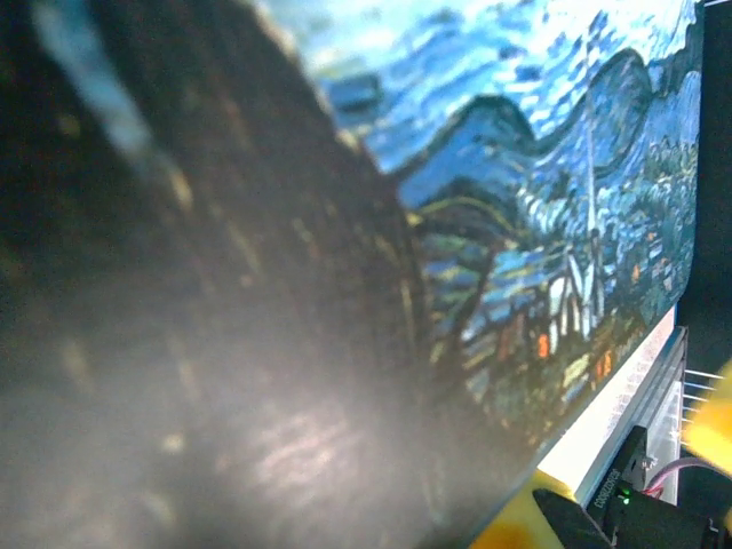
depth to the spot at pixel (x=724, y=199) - 50.0 cm
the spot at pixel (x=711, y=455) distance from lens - 10.3 cm
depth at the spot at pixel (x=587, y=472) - 32.7 cm
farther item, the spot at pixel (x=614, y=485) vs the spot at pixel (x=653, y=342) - the spot at pixel (x=653, y=342)
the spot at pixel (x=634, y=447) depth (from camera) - 40.5 cm
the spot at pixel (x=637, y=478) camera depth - 42.7 cm
